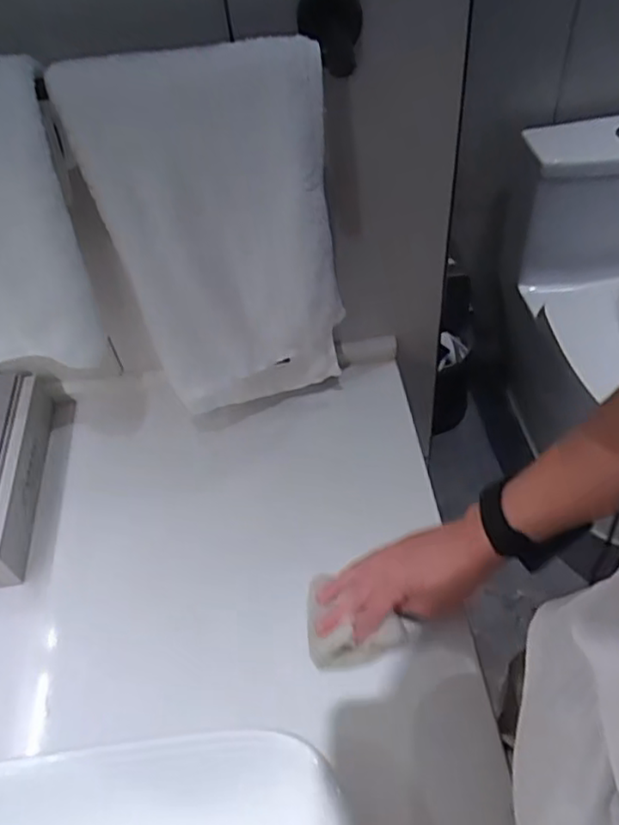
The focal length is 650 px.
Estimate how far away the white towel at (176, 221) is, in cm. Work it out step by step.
Edge pixels: (181, 49), (222, 408)
Real span ≈ 32.8 cm
Apparent span = sqrt((222 - 181)^2 + (408 - 49)^2) = 361 px
Depth = focal length * real span / apparent span = 650 * 32.8 / 361 = 59.1 cm
